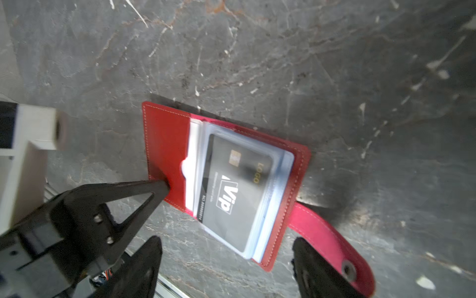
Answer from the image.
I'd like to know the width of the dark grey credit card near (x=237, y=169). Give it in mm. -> 54 millimetres
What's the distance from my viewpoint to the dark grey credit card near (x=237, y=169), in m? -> 0.130 metres
